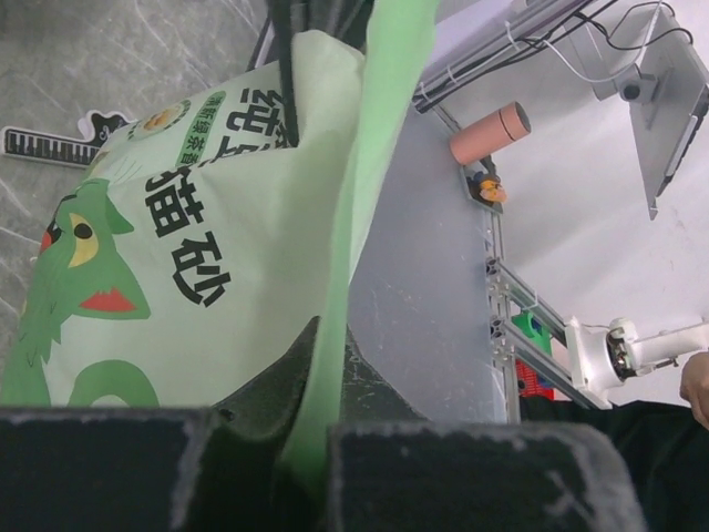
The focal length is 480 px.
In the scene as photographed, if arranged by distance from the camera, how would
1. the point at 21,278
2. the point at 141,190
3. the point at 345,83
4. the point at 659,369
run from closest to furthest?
the point at 345,83
the point at 141,190
the point at 21,278
the point at 659,369

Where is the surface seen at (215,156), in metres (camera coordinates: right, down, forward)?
(-0.057, -0.045, 0.196)

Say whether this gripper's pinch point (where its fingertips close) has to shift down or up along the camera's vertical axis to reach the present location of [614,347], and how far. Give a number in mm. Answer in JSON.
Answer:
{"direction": "down", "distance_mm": 136}

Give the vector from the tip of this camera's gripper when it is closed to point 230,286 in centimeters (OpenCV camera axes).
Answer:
(-4.0, -1.1, 3.2)

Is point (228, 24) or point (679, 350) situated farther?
point (679, 350)

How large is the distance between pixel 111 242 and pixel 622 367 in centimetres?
93.1

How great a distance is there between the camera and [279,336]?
0.176m

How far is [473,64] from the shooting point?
77.1 centimetres

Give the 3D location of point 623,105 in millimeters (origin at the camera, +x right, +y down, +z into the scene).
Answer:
(617, -368, 1096)

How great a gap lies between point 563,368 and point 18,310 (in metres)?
0.865

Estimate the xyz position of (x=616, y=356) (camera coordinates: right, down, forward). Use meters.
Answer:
(0.492, 0.170, 0.894)

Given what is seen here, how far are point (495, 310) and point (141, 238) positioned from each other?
68.9 cm

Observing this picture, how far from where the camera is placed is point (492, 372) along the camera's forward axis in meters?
0.723

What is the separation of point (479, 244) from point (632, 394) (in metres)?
0.496

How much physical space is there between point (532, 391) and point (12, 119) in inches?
35.41

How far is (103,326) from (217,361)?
0.178 ft

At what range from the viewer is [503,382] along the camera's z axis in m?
0.734

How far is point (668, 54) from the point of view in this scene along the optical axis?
71.7cm

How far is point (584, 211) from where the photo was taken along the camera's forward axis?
1.458 metres

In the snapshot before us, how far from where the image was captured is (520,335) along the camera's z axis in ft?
2.596

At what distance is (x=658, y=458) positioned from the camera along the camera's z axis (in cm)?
85.4

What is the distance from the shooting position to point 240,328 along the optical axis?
179 mm

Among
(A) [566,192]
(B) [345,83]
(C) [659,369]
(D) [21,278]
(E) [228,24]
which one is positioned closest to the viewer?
(B) [345,83]

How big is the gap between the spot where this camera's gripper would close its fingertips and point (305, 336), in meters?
0.028

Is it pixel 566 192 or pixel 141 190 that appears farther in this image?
pixel 566 192

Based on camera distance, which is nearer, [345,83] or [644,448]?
[345,83]

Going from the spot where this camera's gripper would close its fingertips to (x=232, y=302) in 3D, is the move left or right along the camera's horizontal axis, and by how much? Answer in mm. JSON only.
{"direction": "left", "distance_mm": 39}
